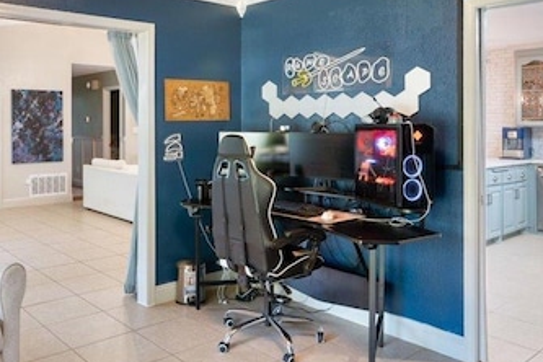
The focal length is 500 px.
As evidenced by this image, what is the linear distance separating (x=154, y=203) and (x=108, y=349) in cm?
115

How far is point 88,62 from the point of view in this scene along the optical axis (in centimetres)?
858

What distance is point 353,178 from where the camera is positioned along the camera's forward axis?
3.49 meters

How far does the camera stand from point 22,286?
7.52 ft

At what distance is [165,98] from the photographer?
387 cm

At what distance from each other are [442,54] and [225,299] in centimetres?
244

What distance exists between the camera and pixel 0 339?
2175 mm

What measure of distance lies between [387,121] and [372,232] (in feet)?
2.52

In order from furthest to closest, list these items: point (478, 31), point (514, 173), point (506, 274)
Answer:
point (514, 173)
point (506, 274)
point (478, 31)

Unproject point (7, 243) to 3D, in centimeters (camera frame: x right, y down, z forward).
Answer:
(-308, 74, 555)

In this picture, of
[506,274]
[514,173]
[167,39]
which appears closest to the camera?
[167,39]

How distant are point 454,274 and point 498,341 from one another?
676 mm

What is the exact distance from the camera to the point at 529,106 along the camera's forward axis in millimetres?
6996

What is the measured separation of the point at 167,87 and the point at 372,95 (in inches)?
61.4

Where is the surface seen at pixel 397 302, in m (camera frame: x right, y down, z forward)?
(0.80, 0.78, 3.61)

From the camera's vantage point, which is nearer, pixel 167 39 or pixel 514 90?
pixel 167 39

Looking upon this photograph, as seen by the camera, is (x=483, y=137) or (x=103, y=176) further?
(x=103, y=176)

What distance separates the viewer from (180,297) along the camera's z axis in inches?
157

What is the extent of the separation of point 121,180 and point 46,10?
12.6ft

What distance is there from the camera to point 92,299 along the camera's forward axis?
3.97 metres

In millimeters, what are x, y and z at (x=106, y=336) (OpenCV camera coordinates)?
(-1103, 1024, 3320)

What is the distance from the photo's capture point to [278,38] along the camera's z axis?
415 centimetres

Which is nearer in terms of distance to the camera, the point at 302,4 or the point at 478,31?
the point at 478,31
